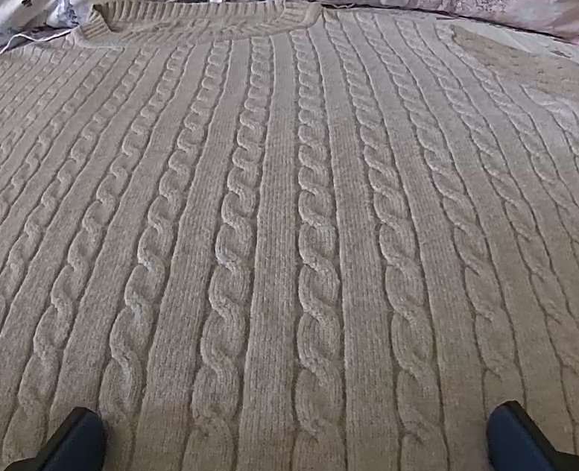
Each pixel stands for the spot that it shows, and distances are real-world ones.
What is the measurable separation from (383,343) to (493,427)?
0.04m

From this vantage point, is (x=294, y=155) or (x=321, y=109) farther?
(x=321, y=109)

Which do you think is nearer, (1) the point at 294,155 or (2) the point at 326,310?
(2) the point at 326,310

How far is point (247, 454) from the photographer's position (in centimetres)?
10.1

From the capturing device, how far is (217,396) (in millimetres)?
113

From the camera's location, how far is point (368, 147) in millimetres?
199

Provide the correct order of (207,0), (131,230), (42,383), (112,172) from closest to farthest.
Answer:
1. (42,383)
2. (131,230)
3. (112,172)
4. (207,0)

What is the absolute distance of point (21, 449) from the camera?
0.10 meters

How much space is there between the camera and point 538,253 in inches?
5.87

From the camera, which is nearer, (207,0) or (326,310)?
(326,310)

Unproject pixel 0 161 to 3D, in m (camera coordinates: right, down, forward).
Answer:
(-0.157, -0.044, 0.212)

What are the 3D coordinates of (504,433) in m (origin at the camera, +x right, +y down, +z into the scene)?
(0.051, 0.046, 0.093)

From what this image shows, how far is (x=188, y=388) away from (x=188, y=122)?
14.8 centimetres

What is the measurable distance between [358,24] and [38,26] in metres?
0.33

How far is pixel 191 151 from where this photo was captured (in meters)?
0.20

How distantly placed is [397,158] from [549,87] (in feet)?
0.56

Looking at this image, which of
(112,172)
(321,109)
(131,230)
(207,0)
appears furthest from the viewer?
(207,0)

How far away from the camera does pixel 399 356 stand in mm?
121

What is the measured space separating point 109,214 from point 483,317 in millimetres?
139

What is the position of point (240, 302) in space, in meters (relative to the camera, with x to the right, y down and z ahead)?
(-0.015, 0.020, 0.135)

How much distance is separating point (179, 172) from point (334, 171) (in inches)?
2.54

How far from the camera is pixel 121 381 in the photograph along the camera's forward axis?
116 mm

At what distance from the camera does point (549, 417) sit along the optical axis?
10.3 cm
